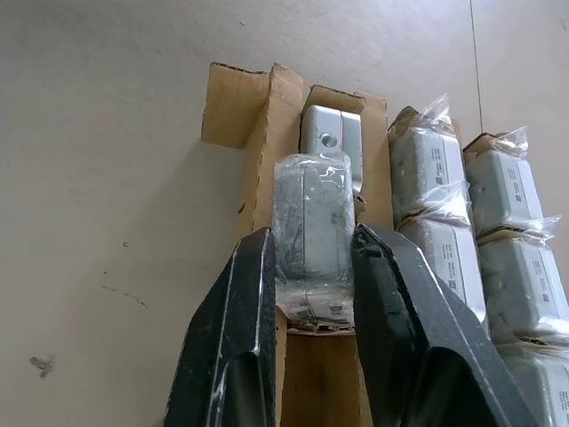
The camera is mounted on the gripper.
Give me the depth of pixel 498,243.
151 millimeters

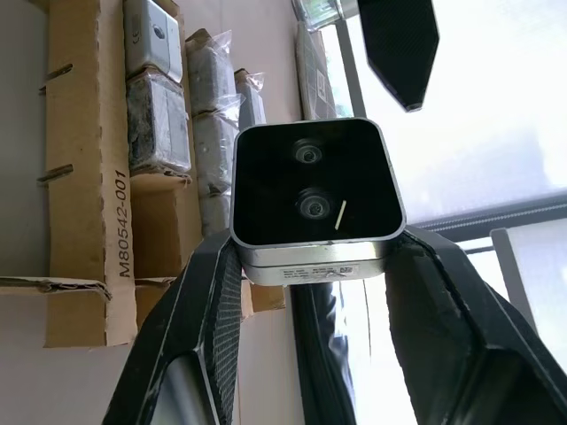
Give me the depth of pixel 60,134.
140 millimeters

